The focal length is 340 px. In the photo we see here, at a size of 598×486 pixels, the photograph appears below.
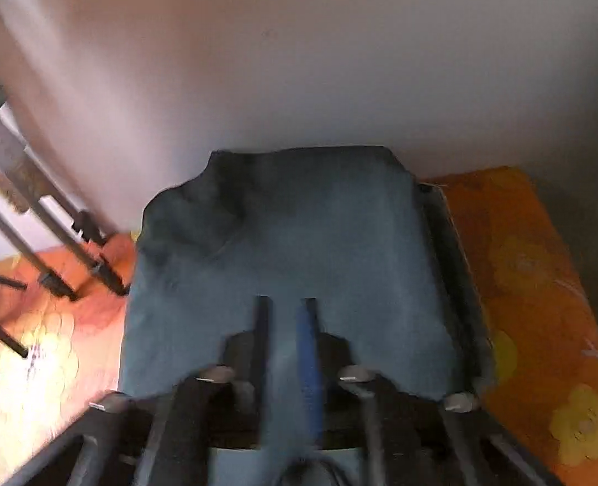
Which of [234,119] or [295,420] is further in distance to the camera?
[234,119]

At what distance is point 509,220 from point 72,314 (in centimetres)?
46.1

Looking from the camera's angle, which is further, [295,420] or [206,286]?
[206,286]

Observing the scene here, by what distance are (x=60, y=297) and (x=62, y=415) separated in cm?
13.7

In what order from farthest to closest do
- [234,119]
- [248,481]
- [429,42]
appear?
[234,119] > [429,42] > [248,481]

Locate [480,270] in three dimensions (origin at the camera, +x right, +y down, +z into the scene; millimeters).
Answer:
(154, 25, 260)

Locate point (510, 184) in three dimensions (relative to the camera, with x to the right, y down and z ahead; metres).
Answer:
(0.220, -0.057, 0.302)

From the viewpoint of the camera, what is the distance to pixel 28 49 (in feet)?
0.578

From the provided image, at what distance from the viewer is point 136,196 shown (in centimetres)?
32.0

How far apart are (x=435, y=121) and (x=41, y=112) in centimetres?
34.6

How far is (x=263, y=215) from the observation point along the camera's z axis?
24.5cm

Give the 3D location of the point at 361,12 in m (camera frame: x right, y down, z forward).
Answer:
(0.043, -0.148, 0.183)

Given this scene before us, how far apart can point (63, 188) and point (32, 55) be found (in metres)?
0.155

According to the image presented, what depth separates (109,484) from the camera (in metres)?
0.045

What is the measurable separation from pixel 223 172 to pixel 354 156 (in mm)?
105

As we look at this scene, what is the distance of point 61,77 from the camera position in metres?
0.204

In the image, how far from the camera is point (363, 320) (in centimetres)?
17.5

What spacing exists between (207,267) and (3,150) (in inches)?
9.00

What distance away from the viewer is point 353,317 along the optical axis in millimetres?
179

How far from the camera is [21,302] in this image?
1.118 feet

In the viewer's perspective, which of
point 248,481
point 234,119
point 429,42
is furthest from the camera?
point 234,119

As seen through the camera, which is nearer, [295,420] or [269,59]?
[295,420]

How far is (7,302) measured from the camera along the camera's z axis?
347mm
